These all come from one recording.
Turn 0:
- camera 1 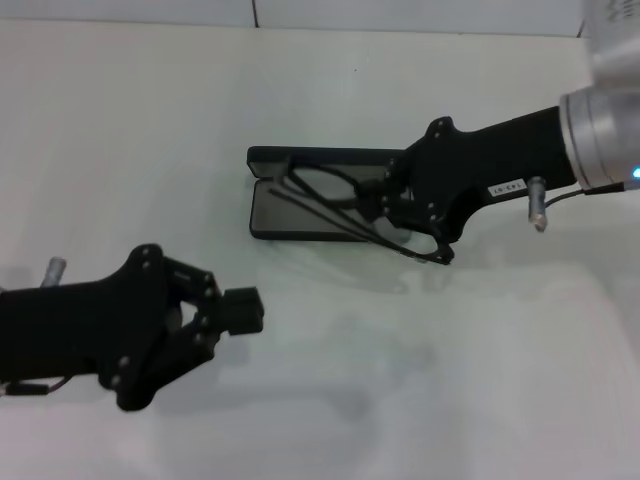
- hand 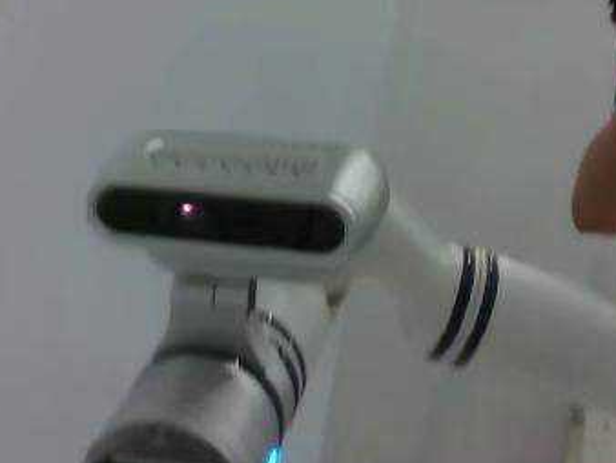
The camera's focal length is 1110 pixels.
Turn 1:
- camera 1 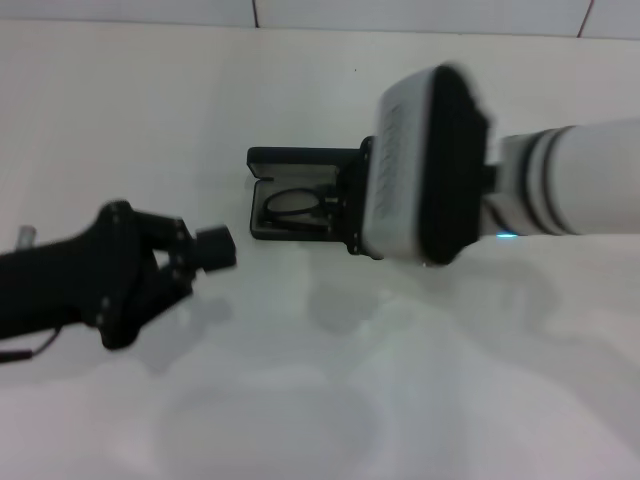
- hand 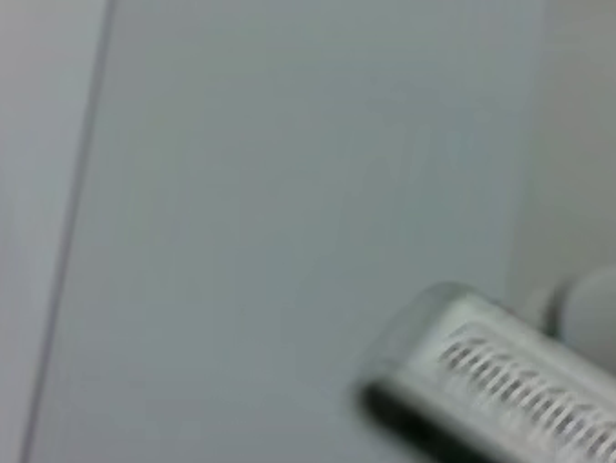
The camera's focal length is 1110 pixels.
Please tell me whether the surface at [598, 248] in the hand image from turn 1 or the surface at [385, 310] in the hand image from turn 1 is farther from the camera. the surface at [598, 248] in the hand image from turn 1
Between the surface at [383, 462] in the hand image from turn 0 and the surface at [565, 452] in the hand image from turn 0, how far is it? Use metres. 0.3 m
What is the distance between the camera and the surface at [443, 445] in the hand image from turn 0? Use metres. 2.0 m
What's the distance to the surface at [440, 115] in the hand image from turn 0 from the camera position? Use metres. 2.0 m
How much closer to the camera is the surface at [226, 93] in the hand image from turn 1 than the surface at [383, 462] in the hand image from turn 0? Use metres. 0.9 m
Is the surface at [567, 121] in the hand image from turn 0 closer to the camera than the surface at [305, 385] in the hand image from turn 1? no
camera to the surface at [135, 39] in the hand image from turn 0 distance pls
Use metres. 1.0 m
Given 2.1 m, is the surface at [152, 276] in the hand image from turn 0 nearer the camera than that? yes
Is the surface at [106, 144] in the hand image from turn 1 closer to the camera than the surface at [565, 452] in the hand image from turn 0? yes
